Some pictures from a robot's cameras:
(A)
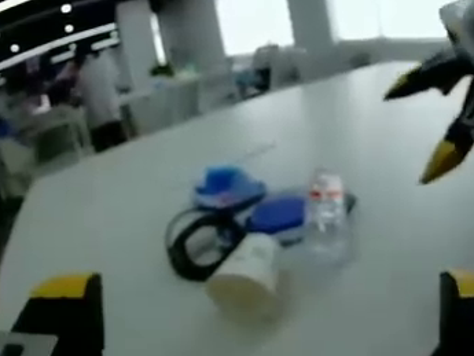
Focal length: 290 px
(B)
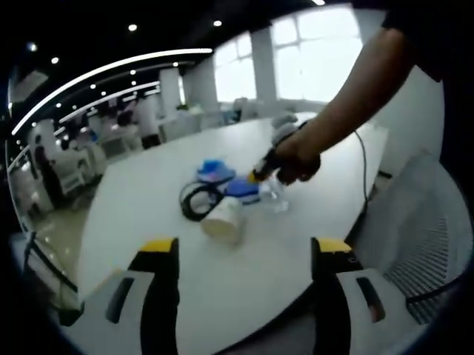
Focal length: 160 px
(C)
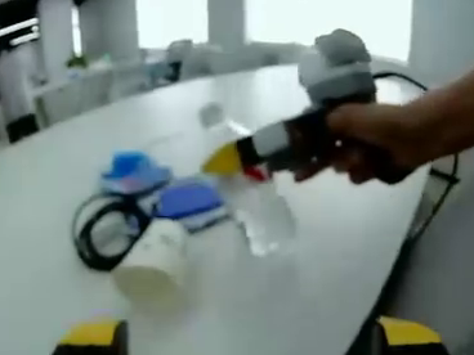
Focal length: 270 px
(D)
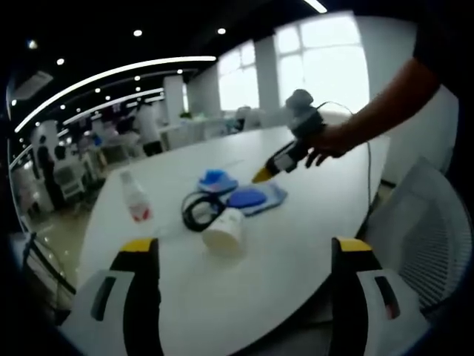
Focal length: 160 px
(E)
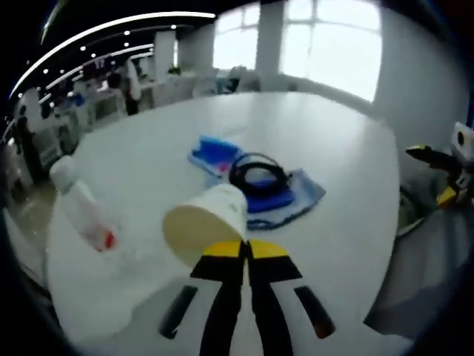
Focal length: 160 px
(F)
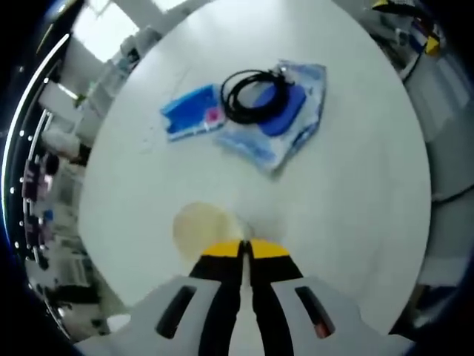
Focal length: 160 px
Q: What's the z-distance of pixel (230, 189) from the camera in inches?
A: 8.9
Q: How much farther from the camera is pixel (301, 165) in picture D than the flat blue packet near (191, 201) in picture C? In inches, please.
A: 9.6
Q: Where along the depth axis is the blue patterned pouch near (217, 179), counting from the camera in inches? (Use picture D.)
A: 20.1
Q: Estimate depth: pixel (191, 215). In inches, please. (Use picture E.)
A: 4.1
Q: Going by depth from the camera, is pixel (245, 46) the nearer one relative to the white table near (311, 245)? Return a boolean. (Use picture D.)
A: false
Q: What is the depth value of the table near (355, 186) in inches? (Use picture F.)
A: 6.7
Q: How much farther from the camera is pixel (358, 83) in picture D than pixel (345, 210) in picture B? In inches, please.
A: 48.3
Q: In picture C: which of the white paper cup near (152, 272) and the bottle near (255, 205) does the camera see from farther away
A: bottle
